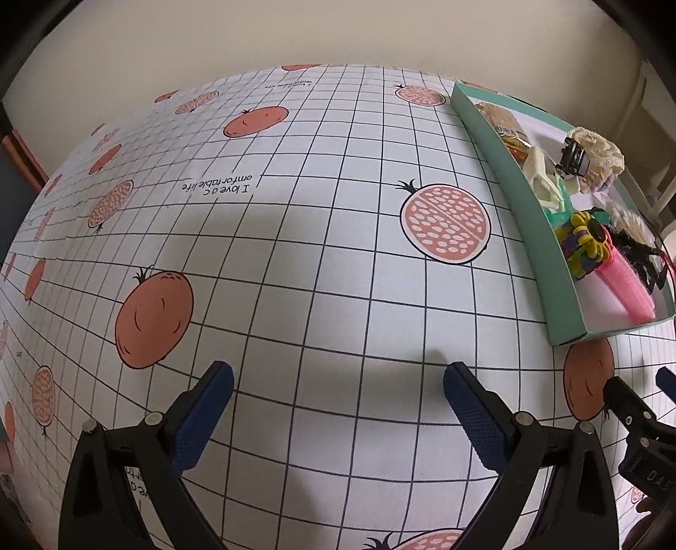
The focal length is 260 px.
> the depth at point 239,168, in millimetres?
It's 184 millimetres away.
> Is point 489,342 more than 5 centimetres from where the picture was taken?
Yep.
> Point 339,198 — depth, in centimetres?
Roughly 16.2 centimetres.
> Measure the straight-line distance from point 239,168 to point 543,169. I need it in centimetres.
Roughly 24.2 centimetres.
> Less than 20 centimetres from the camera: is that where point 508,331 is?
Yep.
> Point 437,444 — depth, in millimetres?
Around 99 millimetres.
